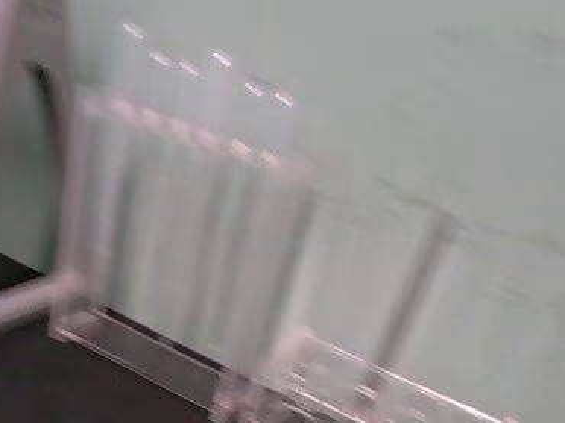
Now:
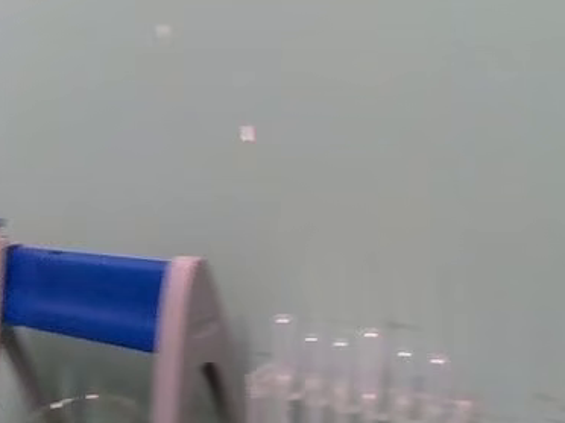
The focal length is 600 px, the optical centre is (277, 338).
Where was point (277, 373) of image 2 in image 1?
[115, 97]
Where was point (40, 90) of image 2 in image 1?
out of view
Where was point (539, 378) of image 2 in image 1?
[384, 157]
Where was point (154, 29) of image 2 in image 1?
out of view
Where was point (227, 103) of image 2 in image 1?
out of view
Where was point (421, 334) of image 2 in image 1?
[280, 91]
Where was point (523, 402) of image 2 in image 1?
[362, 182]
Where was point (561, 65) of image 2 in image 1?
out of view
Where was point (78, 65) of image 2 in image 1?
out of view
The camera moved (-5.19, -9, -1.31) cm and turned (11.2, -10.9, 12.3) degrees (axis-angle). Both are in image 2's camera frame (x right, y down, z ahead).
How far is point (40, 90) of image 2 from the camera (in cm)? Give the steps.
Same point in image 1: out of view, so can't triangulate
Estimated depth ≈ 58.1 cm
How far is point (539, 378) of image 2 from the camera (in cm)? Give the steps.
Same point in image 1: (384, 157)
Lens distortion: small
With the camera's turn undone = (384, 157) rotated by (-11.2, 10.9, -12.3) degrees = (470, 243)
Disparity in y = 243 - 378 = -135 px
Pixels from centre = 243 - 338 = -95 px
Depth = (focal length × move down - pixels from centre × move ahead) / disparity = (600 × (-9) - (-95) × (-1.31)) / (-135) = (-5400 - 124.45) / (-135) = -5524.45 / (-135) = 40.9 cm
